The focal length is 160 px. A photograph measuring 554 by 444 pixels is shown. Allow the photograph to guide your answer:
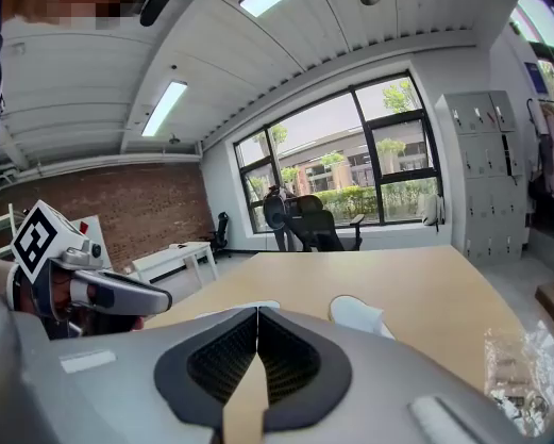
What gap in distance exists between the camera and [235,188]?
10.749 feet

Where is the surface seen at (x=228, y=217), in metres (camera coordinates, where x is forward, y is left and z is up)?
(3.563, 1.124, 0.103)

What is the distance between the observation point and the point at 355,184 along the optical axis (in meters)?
2.403

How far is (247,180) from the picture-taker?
11.187 ft

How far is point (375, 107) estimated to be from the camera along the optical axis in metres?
1.882

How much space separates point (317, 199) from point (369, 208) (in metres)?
1.619

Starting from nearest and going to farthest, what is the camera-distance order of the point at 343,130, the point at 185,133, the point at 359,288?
1. the point at 359,288
2. the point at 343,130
3. the point at 185,133

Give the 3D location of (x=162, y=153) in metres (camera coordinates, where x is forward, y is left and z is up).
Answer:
(2.543, 2.211, 1.364)

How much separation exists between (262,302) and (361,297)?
28.3cm

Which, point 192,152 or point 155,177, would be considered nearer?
point 155,177

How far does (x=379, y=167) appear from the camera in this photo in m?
2.061

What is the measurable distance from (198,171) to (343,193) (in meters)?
3.341

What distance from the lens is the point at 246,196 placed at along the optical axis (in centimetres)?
346.0

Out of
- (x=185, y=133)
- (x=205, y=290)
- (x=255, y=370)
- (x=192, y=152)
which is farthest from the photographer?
(x=192, y=152)

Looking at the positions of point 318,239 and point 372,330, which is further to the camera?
point 318,239

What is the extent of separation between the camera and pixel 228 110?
2.438 metres

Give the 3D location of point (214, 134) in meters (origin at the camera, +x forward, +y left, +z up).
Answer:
(3.058, 1.317, 1.901)

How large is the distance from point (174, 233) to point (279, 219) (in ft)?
7.717

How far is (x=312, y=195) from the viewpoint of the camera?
1.207 meters

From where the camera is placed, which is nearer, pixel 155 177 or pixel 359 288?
pixel 359 288

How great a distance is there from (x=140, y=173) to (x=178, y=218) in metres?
1.247

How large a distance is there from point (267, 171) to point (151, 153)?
2.295m

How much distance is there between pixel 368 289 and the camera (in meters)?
0.420
